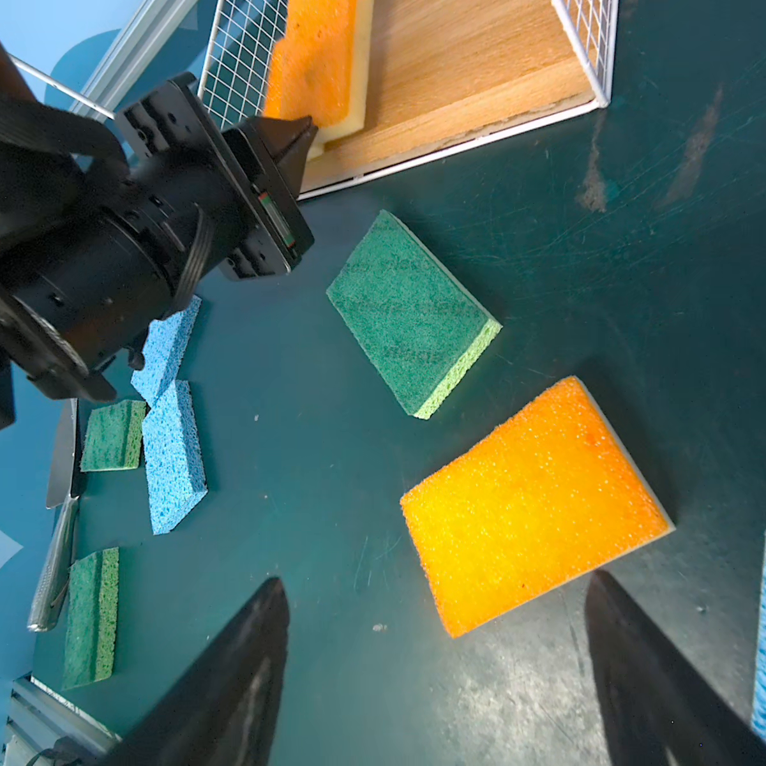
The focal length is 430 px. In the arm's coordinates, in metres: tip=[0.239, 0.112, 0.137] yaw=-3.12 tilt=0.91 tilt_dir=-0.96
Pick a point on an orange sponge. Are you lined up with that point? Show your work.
Orange sponge: at (545, 503)
Spot straight below the gripper: (581, 546)
Gap right in the image ≈ -0.015 m
Gap up in the image ≈ 0.015 m
Image right, in the arm's axes = (cos(yaw), sin(yaw)) = (cos(-3.12), sin(-3.12)) = (-1.000, -0.022)
Image up, in the arm's axes = (-sin(yaw), cos(yaw)) = (0.022, -1.000)
Move = gap right × image right + gap up × image up = -0.015 × (-1.000, -0.022) + 0.015 × (0.022, -1.000) = (0.015, -0.015) m
New position = tip + move = (0.239, 0.112) + (0.015, -0.015) = (0.254, 0.097) m
Distance to move = √(0.015² + (-0.015)²) = 0.021 m
Lined up (within 0.02 m)? 0.021 ≥ 0.02, so no
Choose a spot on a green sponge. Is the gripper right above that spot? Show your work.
Green sponge: at (421, 328)
Spot straight below the gripper: (581, 546)
Gap right in the image ≈ -0.083 m
Gap up in the image ≈ 0.105 m
Image right, in the arm's axes = (cos(yaw), sin(yaw)) = (cos(-3.12), sin(-3.12)) = (-1.000, -0.022)
Image up, in the arm's axes = (-sin(yaw), cos(yaw)) = (0.022, -1.000)
Move = gap right × image right + gap up × image up = -0.083 × (-1.000, -0.022) + 0.105 × (0.022, -1.000) = (0.085, -0.103) m
New position = tip + move = (0.239, 0.112) + (0.085, -0.103) = (0.324, 0.009) m
Distance to move = √(0.085² + (-0.103)²) = 0.134 m
Lined up (within 0.02 m)? 0.134 ≥ 0.02, so no
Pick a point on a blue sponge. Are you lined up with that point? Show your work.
Blue sponge: at (170, 432)
Spot straight below the gripper: (581, 546)
Gap right in the image ≈ -0.396 m
Gap up in the image ≈ 0.065 m
Image right, in the arm's axes = (cos(yaw), sin(yaw)) = (cos(-3.12), sin(-3.12)) = (-1.000, -0.022)
Image up, in the arm's axes = (-sin(yaw), cos(yaw)) = (0.022, -1.000)
Move = gap right × image right + gap up × image up = -0.396 × (-1.000, -0.022) + 0.065 × (0.022, -1.000) = (0.397, -0.056) m
New position = tip + move = (0.239, 0.112) + (0.397, -0.056) = (0.636, 0.056) m
Distance to move = √(0.397² + (-0.056)²) = 0.401 m
Lined up (within 0.02 m)? 0.401 ≥ 0.02, so no
